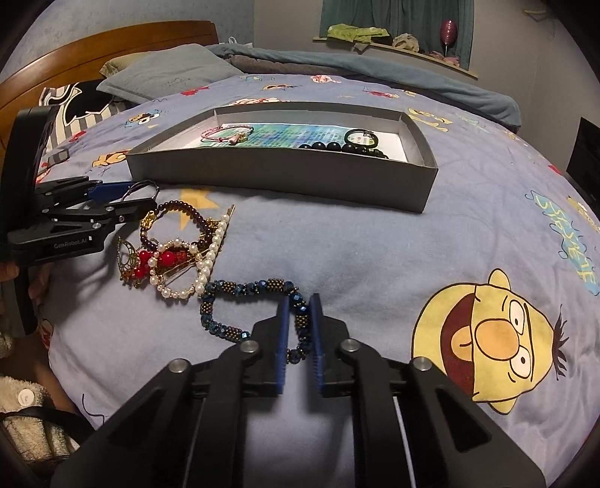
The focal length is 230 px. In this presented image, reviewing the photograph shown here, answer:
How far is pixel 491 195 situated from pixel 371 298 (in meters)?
0.20

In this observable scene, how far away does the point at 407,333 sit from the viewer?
10.1cm

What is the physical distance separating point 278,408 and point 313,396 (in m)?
0.02

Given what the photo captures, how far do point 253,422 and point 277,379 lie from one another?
47mm

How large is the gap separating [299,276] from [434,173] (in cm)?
10.5

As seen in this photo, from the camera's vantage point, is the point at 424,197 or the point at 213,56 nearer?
the point at 424,197

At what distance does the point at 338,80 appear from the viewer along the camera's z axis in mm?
807

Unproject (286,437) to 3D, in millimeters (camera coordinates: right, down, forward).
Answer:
(-5, 88, 79)

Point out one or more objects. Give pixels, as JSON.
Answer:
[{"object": "blue beaded bracelet", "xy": [240, 287]}, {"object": "wooden headboard", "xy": [112, 41]}]

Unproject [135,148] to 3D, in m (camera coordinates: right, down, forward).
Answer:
(-0.184, -0.113, 0.200)

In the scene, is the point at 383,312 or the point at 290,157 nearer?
the point at 383,312

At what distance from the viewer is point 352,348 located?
0.08m

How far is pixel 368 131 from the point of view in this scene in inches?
10.41

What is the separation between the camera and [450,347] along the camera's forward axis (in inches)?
3.65

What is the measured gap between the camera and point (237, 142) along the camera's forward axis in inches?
10.16

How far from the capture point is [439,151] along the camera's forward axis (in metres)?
0.25

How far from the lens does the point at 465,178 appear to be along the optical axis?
0.19 m

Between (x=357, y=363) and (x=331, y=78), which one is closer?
(x=357, y=363)
